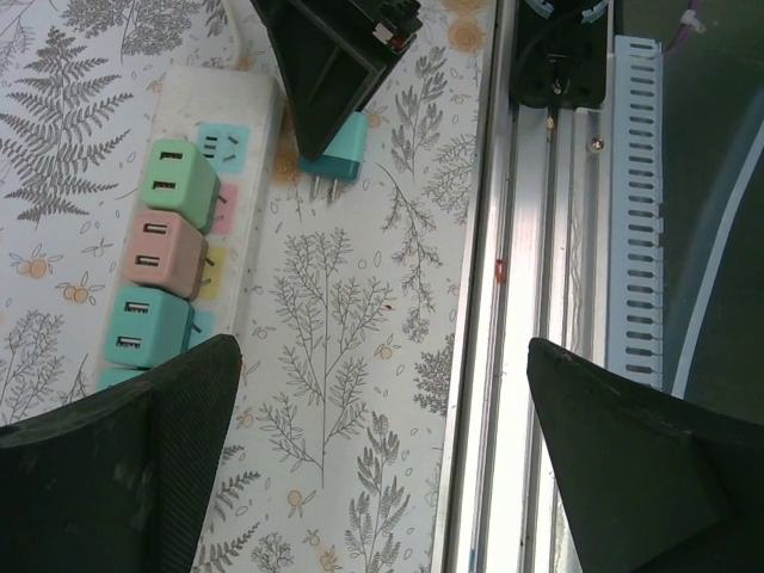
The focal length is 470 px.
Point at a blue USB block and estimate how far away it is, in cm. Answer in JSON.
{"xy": [149, 327], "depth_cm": 23.6}
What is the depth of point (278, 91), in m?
0.322
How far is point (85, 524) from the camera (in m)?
0.073
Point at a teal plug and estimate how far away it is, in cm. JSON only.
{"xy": [340, 161], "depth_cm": 31.2}
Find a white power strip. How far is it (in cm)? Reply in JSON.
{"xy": [223, 104], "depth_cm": 31.3}
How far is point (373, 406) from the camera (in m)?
0.303
